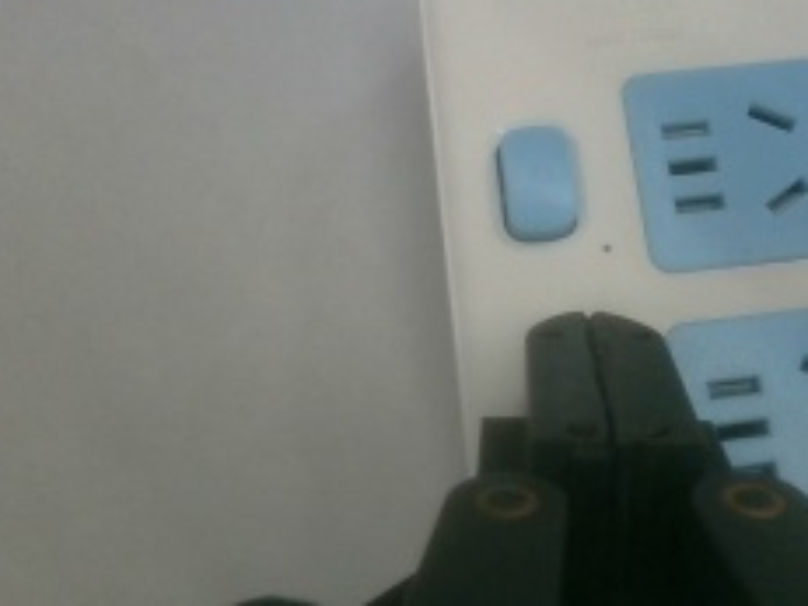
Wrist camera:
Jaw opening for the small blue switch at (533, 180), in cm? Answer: 1cm
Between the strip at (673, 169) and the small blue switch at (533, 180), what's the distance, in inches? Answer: 1in
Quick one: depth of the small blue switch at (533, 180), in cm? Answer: 12cm
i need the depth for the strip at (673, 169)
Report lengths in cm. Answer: 12cm
